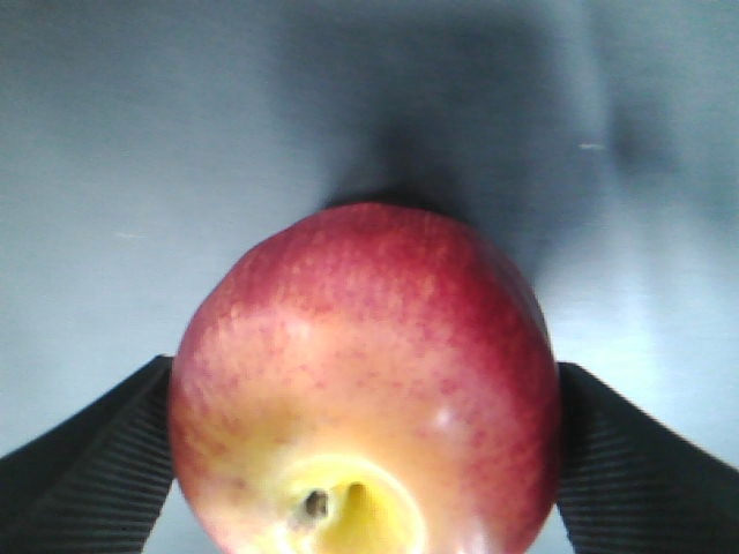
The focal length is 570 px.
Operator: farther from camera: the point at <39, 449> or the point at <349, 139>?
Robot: the point at <349, 139>
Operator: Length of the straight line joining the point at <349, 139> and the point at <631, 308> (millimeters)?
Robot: 83 millimetres
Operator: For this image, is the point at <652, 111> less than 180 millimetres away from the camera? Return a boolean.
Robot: true
